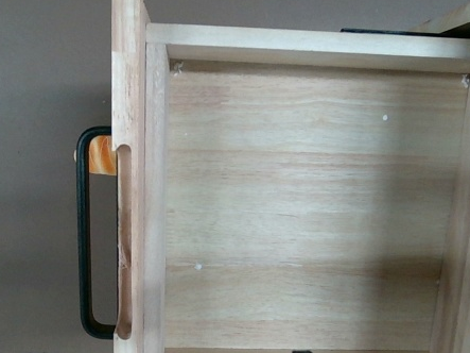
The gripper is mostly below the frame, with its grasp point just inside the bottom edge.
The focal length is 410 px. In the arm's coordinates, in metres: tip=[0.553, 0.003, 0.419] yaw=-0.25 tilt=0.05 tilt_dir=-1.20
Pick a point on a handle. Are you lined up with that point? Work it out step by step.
Handle: at (84, 233)
Spot straight below the gripper: (176, 217)
Error right in the picture ≈ -0.069 m
Error up in the picture ≈ 0.002 m
Picture right, in the arm's axes = (cos(yaw), sin(yaw)) = (cos(-0.25), sin(-0.25)) = (0.969, -0.247)
Picture up, in the arm's axes = (-sin(yaw), cos(yaw)) = (0.247, 0.969)
Move = error right × picture right + error up × picture up = -0.069 × (0.969, -0.247) + 0.002 × (0.247, 0.969) = (-0.066, 0.019) m
Goal = tip + move = (0.553, 0.003) + (-0.066, 0.019) = (0.487, 0.022) m
Length of the move = √((-0.066)² + 0.019²) = 0.069 m
Lined up (within 0.02 m)? 0.069 ≥ 0.02, so no
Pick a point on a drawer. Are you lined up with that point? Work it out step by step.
Drawer: at (312, 212)
Spot straight below the gripper: (176, 217)
Error right in the picture ≈ 0.122 m
Error up in the picture ≈ 0.003 m
Picture right, in the arm's axes = (cos(yaw), sin(yaw)) = (cos(-0.25), sin(-0.25)) = (0.969, -0.247)
Picture up, in the arm's axes = (-sin(yaw), cos(yaw)) = (0.247, 0.969)
Move = error right × picture right + error up × picture up = 0.122 × (0.969, -0.247) + 0.003 × (0.247, 0.969) = (0.119, -0.027) m
Goal = tip + move = (0.553, 0.003) + (0.119, -0.027) = (0.672, -0.024) m
Length of the move = √(0.119² + (-0.027)²) = 0.122 m
Lined up (within 0.02 m)? 0.122 ≥ 0.02, so no
